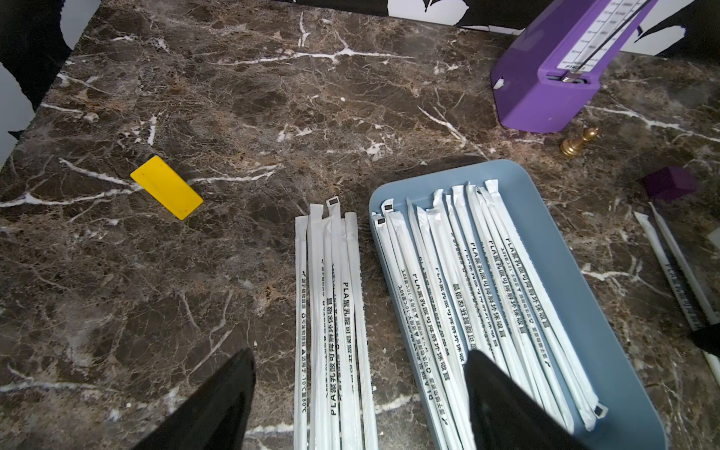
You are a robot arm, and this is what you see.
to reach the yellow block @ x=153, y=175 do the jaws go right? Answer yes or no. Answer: no
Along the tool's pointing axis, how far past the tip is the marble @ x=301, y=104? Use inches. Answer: The forward offset of the marble @ x=301, y=104 from the gripper's fingertips along the approach axis is 11.7 inches.
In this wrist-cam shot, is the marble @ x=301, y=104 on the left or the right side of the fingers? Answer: Relative to the end effector, the marble @ x=301, y=104 falls on the left.
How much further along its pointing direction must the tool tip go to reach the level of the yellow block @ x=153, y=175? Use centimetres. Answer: Counting only the direction the gripper points, the yellow block @ x=153, y=175 is ahead of the jaw tips by 17.2 centimetres.
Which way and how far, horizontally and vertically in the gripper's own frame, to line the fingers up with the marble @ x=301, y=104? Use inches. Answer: To center the marble @ x=301, y=104 on the tool axis, the gripper moves 2.7 inches left and 2.5 inches up.
